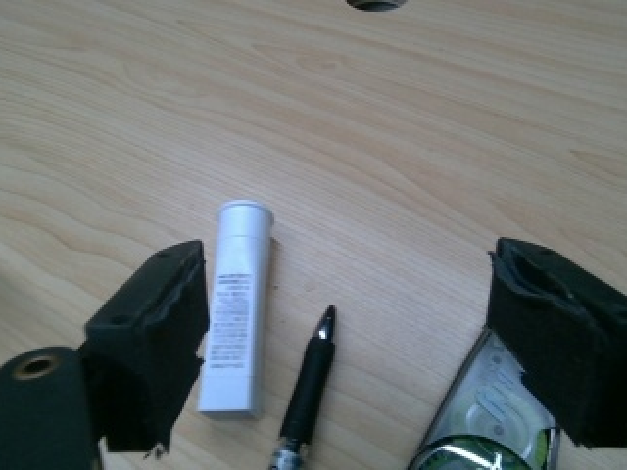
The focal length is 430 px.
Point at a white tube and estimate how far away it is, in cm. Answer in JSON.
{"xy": [232, 376], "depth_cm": 15.3}
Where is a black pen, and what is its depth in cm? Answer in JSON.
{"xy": [300, 414], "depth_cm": 15.4}
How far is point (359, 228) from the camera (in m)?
0.211
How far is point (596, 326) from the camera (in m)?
0.067
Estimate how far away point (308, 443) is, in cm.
15.1
